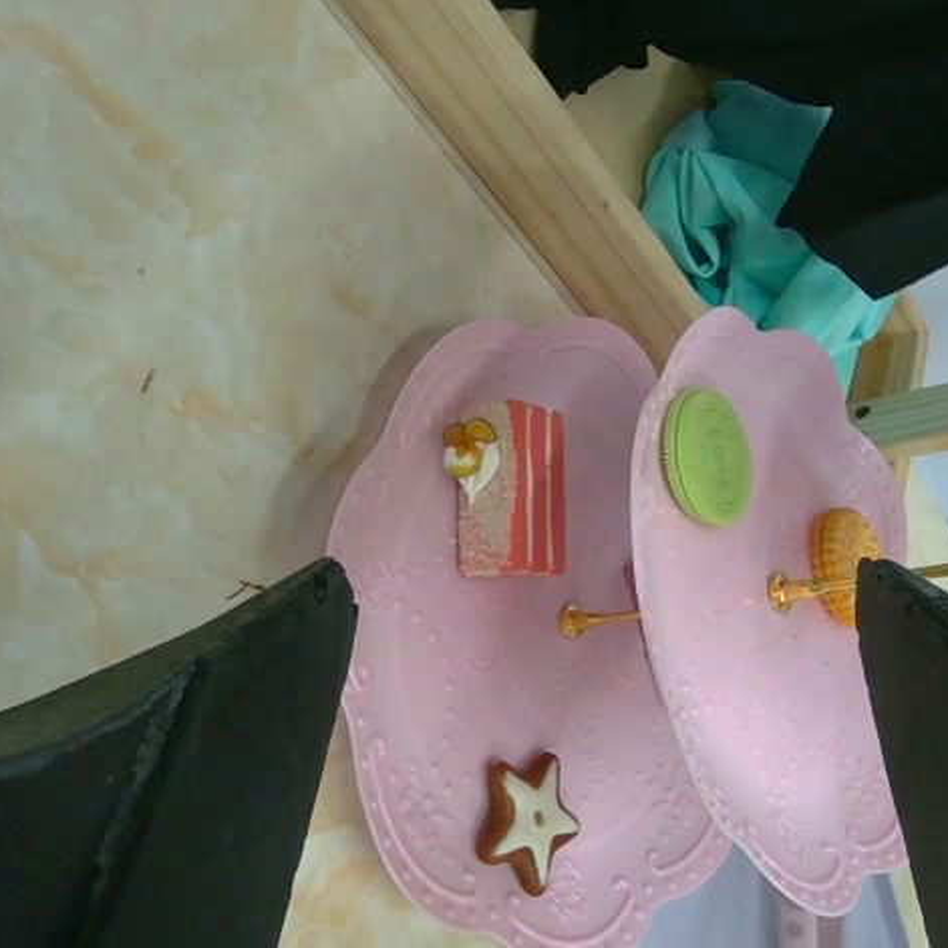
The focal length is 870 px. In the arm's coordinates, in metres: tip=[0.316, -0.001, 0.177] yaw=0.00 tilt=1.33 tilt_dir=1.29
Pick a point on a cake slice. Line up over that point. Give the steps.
Cake slice: pixel (508, 439)
Spot straight below the gripper: (182, 650)
Gap right in the image ≈ 0.092 m
Gap up in the image ≈ 0.083 m
Image right, in the arm's axes = (cos(yaw), sin(yaw)) = (cos(0.00), sin(0.00)) = (1.000, 0.000)
Image up, in the arm's axes = (-sin(yaw), cos(yaw)) = (0.000, 1.000)
Move = gap right × image right + gap up × image up = 0.092 × (1.000, 0.000) + 0.083 × (0.000, 1.000) = (0.092, 0.083) m
Target = tip + move = (0.316, -0.001) + (0.092, 0.083) = (0.408, 0.082) m
Distance to move = √(0.092² + 0.083²) = 0.124 m
Lined up already (within 0.02 m)? 0.124 ≥ 0.02, so no
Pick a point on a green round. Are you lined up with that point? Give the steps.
Green round: pixel (703, 445)
Spot straight below the gripper: (182, 650)
Gap right in the image ≈ 0.105 m
Gap up in the image ≈ 0.065 m
Image right, in the arm's axes = (cos(yaw), sin(yaw)) = (cos(0.00), sin(0.00)) = (1.000, 0.000)
Image up, in the arm's axes = (-sin(yaw), cos(yaw)) = (0.000, 1.000)
Move = gap right × image right + gap up × image up = 0.105 × (1.000, 0.000) + 0.065 × (0.000, 1.000) = (0.105, 0.065) m
Target = tip + move = (0.316, -0.001) + (0.105, 0.065) = (0.421, 0.064) m
Distance to move = √(0.105² + 0.065²) = 0.123 m
Lined up (within 0.02 m)? 0.123 ≥ 0.02, so no
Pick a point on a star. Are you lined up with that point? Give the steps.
Star: pixel (532, 826)
Spot straight below the gripper: (182, 650)
Gap right in the image ≈ 0.132 m
Gap up in the image ≈ -0.053 m
Image right, in the arm's axes = (cos(yaw), sin(yaw)) = (cos(0.00), sin(0.00)) = (1.000, 0.000)
Image up, in the arm's axes = (-sin(yaw), cos(yaw)) = (0.000, 1.000)
Move = gap right × image right + gap up × image up = 0.132 × (1.000, 0.000) + (-0.053) × (0.000, 1.000) = (0.132, -0.053) m
Target = tip + move = (0.316, -0.001) + (0.132, -0.053) = (0.448, -0.054) m
Distance to move = √(0.132² + (-0.053)²) = 0.142 m
Lined up (within 0.02 m)? 0.142 ≥ 0.02, so no
